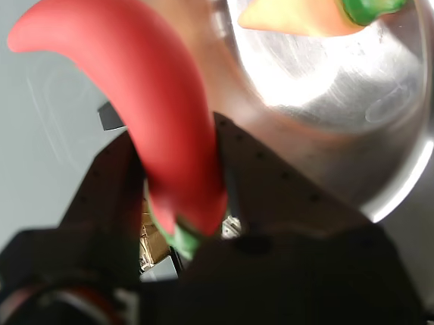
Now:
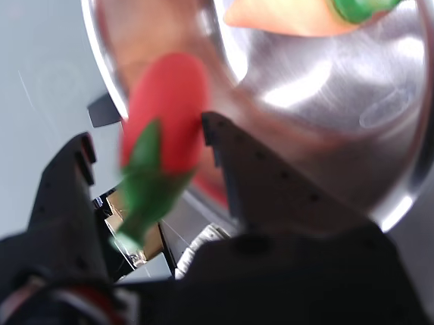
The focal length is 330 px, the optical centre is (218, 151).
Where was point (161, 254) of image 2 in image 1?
[168, 257]
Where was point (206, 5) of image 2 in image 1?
[220, 8]
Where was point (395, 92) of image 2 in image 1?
[398, 88]
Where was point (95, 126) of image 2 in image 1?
[105, 129]
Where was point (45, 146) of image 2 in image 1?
[56, 147]
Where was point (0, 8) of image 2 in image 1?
[13, 10]
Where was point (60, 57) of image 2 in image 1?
[72, 59]
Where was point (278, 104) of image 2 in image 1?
[289, 103]
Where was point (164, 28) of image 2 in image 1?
[181, 30]
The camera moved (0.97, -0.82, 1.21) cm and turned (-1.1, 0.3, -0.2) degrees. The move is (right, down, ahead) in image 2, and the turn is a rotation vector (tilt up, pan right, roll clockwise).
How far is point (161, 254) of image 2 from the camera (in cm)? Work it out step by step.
In image 1: (168, 257)
Lens distortion: too large to triangulate
Estimated depth ≈ 74.8 cm
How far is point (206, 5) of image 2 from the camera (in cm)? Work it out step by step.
In image 1: (220, 8)
Lens distortion: too large to triangulate
Estimated depth ≈ 22.5 cm
